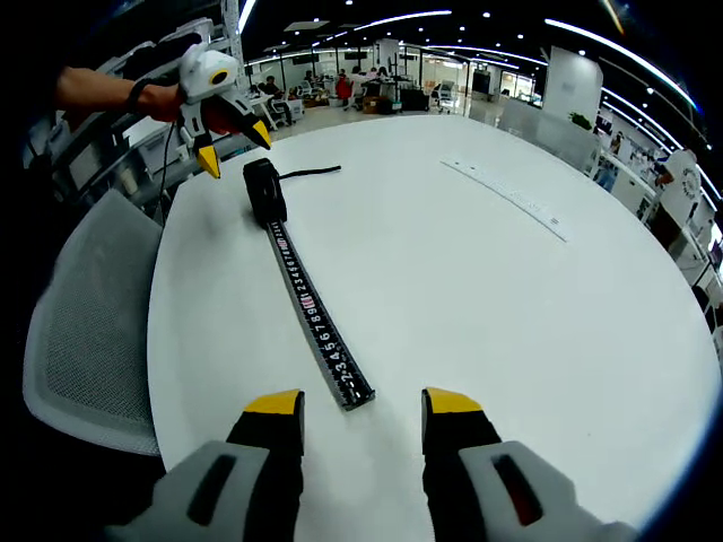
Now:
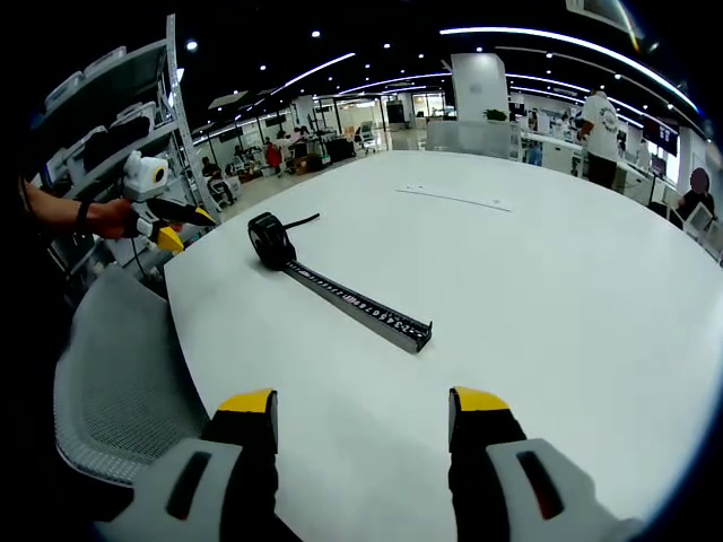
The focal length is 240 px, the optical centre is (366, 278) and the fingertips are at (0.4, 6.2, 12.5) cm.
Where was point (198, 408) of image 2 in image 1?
[144, 373]
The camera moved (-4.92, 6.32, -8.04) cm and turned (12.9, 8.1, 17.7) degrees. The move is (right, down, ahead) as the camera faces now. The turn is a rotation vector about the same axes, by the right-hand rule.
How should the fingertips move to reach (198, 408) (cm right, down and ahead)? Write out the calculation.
In image 1: (144, 373)
Lens distortion: too large to triangulate
Depth ≈ 21.0 cm
Right of the camera ≈ -20.9 cm
Down from the camera ≈ 16.2 cm
From the fingertips = (right, down, depth) - fingertips = (-20.9, 16.2, 21.0) - (0.4, 6.2, 12.5) = (-21.3, 10.0, 8.5) cm
Between the fingers? no
